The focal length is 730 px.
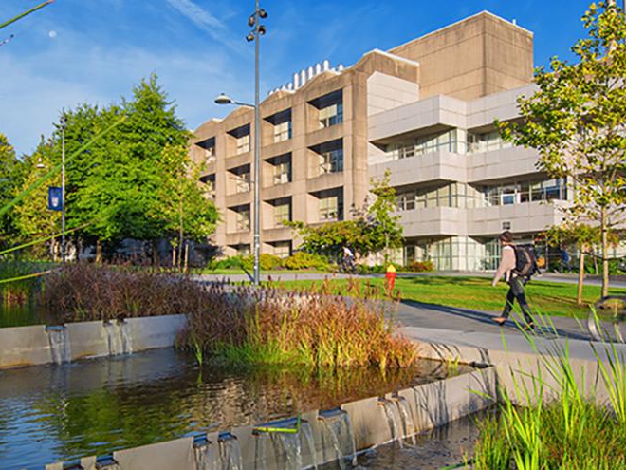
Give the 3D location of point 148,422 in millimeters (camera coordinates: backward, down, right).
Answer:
(-6448, 1657, -1462)

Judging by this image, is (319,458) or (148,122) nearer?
(319,458)

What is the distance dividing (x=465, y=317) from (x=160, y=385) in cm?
719

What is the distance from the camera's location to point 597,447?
169 inches

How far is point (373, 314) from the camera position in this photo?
29.7 ft

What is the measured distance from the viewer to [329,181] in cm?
5379

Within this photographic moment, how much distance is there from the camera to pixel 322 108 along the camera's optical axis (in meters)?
57.5

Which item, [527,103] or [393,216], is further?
[393,216]

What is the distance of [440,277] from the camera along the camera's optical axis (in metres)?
31.4

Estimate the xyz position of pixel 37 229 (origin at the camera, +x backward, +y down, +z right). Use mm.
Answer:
(-45847, -362, -17481)

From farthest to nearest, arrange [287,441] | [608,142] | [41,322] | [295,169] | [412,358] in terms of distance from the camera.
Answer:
[295,169]
[608,142]
[41,322]
[412,358]
[287,441]

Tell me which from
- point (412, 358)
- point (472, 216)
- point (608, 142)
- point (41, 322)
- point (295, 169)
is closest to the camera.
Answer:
point (412, 358)

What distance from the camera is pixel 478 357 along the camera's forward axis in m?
8.15

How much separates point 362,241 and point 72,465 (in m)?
42.7

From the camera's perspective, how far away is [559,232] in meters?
20.6

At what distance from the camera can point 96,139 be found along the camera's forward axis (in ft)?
5.34

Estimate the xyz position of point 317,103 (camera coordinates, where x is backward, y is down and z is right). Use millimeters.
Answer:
(-57547, -10276, 305)

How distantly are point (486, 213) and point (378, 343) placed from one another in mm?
39692

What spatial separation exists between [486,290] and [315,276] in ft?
27.0

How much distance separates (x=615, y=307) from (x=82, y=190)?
116 feet

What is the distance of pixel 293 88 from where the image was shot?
7148 cm

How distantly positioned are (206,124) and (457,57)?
86.6 feet
